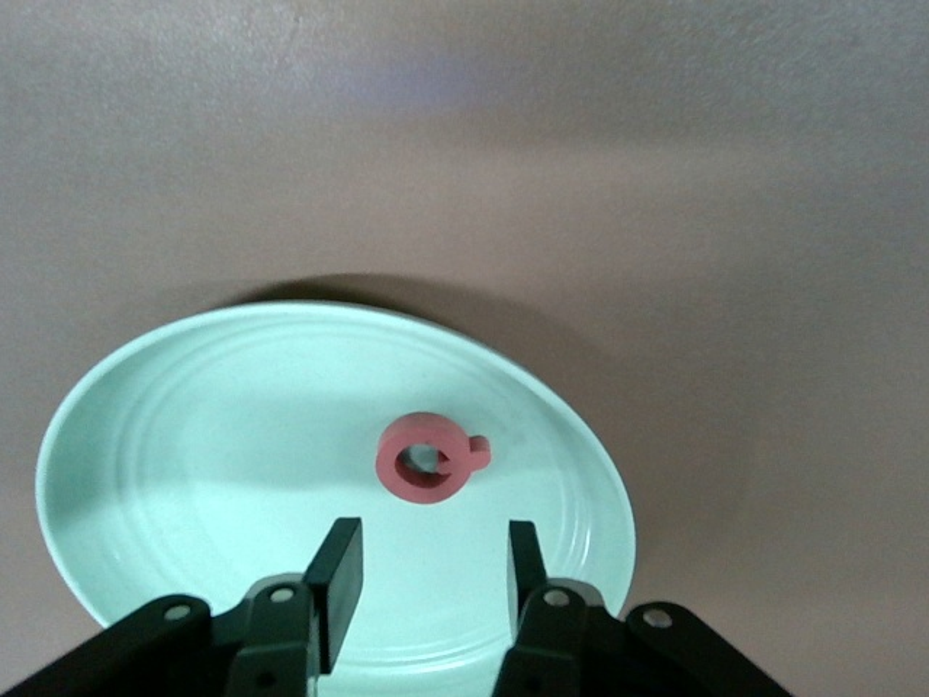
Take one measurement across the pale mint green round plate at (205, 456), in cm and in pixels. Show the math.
Actual size: about 18.8 cm
Opposite edges: (60, 408), (627, 588)
Apparent size = sqrt((627 - 60)^2 + (588 - 408)^2) = 595 px
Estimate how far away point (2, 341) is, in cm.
18.2
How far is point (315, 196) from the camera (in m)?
0.159
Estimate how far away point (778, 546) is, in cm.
22.4
